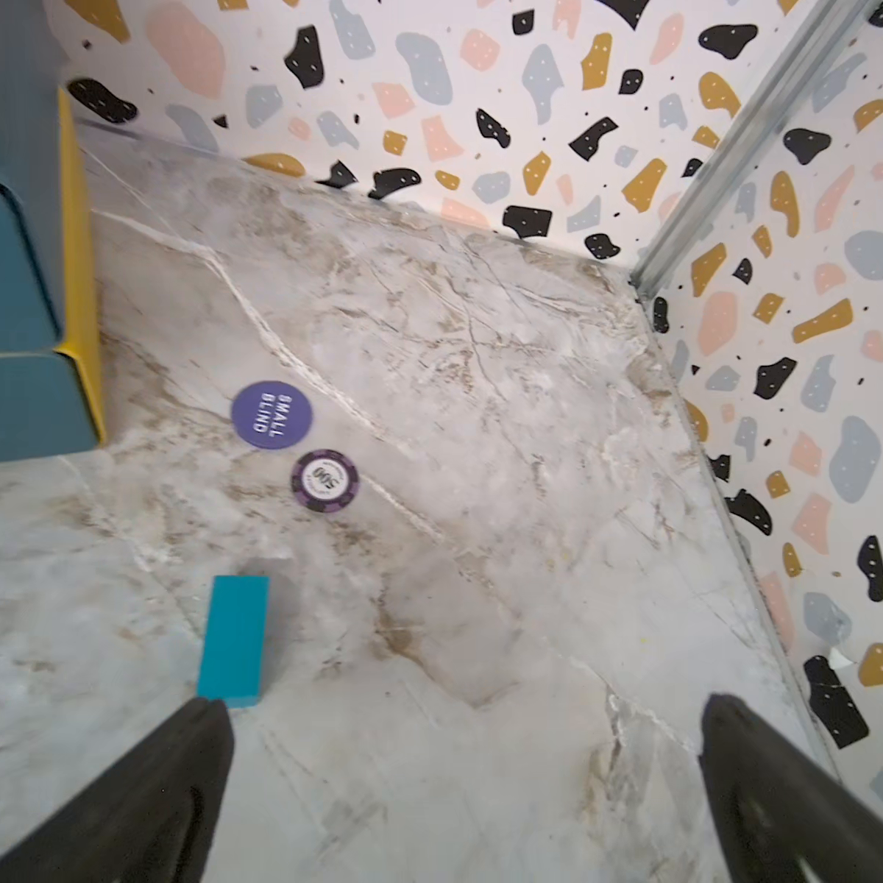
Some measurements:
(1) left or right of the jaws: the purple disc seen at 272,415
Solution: Left
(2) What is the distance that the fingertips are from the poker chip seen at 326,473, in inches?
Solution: About 9.0 inches
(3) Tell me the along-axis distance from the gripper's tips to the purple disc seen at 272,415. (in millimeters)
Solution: About 222 millimeters
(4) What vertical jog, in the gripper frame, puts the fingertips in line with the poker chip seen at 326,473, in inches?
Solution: 2.6 inches down
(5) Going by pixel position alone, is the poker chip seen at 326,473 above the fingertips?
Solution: Yes
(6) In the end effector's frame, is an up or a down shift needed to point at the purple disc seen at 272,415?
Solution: Down
